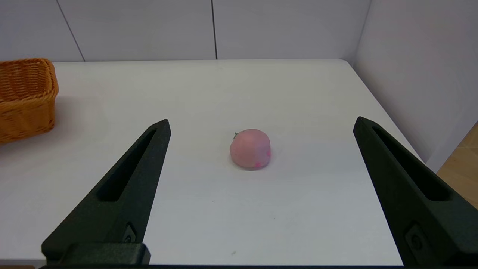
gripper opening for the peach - 0.059 meters
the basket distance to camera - 0.538 meters
